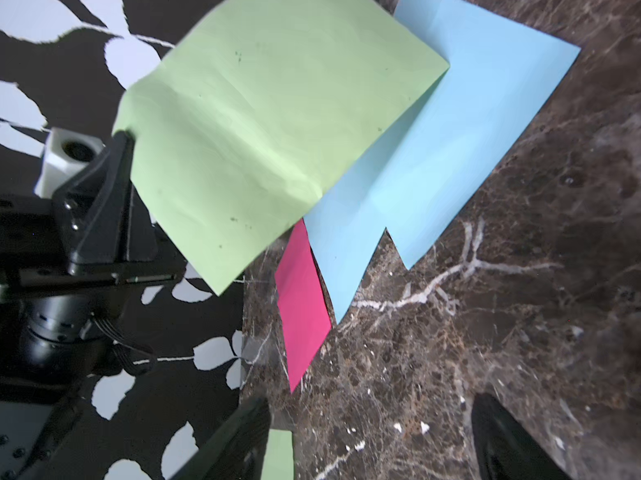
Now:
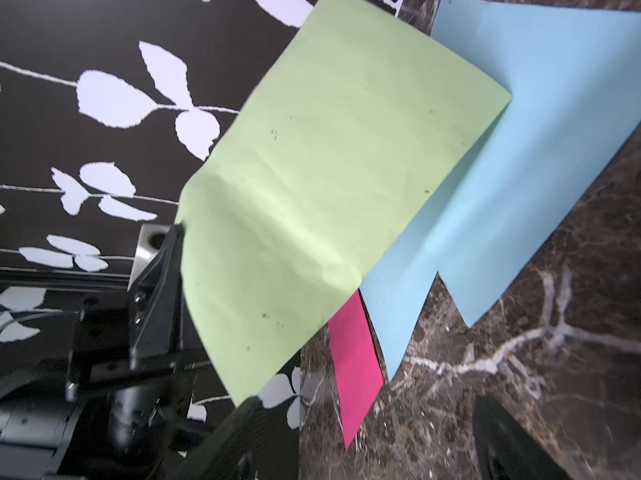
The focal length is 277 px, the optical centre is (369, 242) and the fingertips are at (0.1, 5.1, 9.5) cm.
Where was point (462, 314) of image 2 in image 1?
[402, 260]
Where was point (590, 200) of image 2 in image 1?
[501, 168]
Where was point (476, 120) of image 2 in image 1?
[418, 80]
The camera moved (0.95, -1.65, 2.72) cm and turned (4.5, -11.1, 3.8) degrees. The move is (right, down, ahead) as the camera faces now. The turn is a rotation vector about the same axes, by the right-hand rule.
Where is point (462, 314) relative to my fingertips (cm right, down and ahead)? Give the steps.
Same point in image 1: (402, 260)
Lens distortion: small, but non-square pixels can throw off triangulation
Estimated depth ≈ 17.8 cm
Right of the camera ≈ 6.0 cm
Down from the camera ≈ 4.3 cm
Offset = (right, down, depth) − fingertips = (6.0, 4.3, 17.8) − (0.1, 5.1, 9.5) = (5.9, -0.8, 8.3) cm
Is that point where the fingertips would close? no
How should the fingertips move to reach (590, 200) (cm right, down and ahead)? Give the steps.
Same point in image 1: (501, 168)
Lens distortion: small, but non-square pixels can throw off triangulation
Estimated depth ≈ 11.5 cm
Right of the camera = (x − centre x) × depth ÷ focal length = (590 − 369) × 11.5 ÷ 277 = 9.2 cm
Down from the camera = (y − centre y) × depth ÷ focal length = (200 − 242) × 11.5 ÷ 277 = -1.7 cm
Offset = (right, down, depth) − fingertips = (9.2, -1.7, 11.5) − (0.1, 5.1, 9.5) = (9.1, -6.8, 2.0) cm
Is that point where the fingertips would close? no
